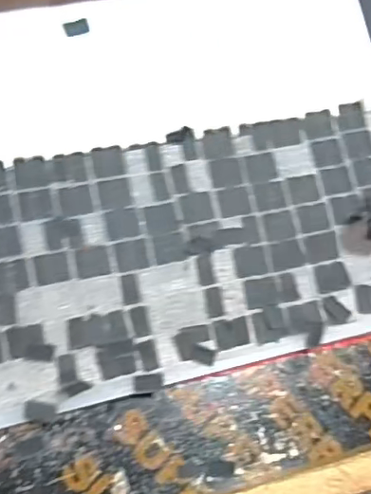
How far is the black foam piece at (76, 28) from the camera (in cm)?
57.2
